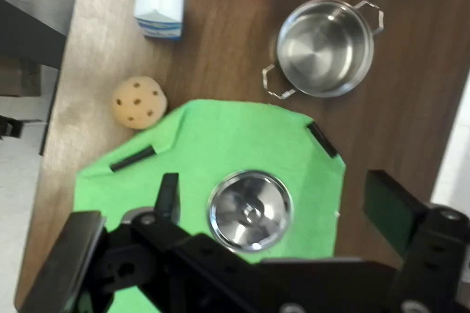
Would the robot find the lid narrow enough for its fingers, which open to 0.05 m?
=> no
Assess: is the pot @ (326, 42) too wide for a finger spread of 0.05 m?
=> yes
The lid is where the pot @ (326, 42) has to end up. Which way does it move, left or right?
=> left
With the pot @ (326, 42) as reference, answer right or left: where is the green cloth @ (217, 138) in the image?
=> left
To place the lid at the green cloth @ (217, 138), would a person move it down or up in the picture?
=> up
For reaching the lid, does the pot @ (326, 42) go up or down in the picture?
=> down
